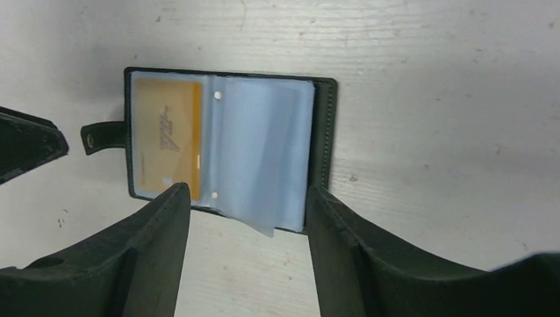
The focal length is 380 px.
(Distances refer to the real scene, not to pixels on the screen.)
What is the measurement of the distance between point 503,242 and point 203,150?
0.195 m

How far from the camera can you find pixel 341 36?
230mm

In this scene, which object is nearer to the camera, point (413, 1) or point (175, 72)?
point (413, 1)

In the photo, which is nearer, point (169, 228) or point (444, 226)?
point (169, 228)

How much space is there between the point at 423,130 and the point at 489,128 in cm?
3.4

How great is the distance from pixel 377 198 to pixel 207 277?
149mm

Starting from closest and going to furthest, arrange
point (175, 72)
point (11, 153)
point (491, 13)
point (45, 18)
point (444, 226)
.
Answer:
point (11, 153), point (491, 13), point (444, 226), point (175, 72), point (45, 18)

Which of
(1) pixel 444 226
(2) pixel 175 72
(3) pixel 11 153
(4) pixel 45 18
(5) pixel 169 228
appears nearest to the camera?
(5) pixel 169 228

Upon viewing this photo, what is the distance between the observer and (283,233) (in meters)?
0.273

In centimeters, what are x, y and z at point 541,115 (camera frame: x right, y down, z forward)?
(13.9, -2.3, 21.0)

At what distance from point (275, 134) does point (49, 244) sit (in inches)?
10.21

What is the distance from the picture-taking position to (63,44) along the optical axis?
0.956ft

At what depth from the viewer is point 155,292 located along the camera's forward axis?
0.316ft

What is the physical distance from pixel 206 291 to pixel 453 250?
0.602ft

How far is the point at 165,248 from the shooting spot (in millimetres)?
105

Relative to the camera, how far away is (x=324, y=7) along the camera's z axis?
229mm

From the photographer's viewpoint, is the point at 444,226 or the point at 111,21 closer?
the point at 444,226

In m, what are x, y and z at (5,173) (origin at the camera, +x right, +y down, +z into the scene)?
(-0.128, 0.007, 0.168)

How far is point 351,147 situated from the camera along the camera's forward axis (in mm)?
244

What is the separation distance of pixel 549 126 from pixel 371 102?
93mm

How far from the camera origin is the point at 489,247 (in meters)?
0.234

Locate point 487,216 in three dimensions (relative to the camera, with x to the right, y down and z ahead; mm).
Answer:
(120, 34, 231)

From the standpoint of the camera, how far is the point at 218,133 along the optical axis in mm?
260
